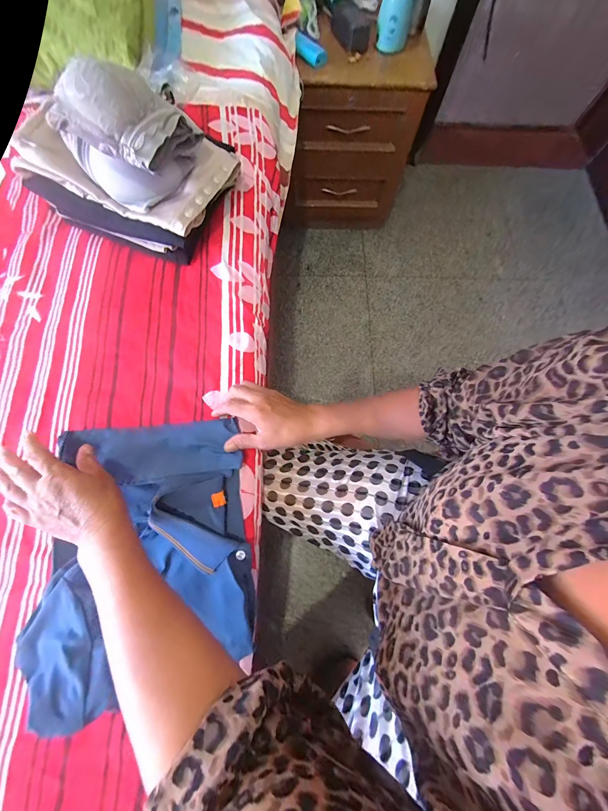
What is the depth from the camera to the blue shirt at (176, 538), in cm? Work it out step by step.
Edge pixels: (74, 430), (74, 735)
True span parallel to the image plane ≈ 38.6 cm
Span in the image = 735 − 430 = 305 px
Focal length ≈ 290 px
Depth = focal length × true span / span in the image = 290 × 38.6 / 305 = 36.7 cm
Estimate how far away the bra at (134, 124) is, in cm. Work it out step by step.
Edge pixels: (60, 75), (181, 185)
True span parallel to the image plane ≈ 23.4 cm
Span in the image = √((181 − 60)² + (185 − 75)²) = 164 px
Depth = focal length × true span / span in the image = 290 × 23.4 / 164 = 41.4 cm
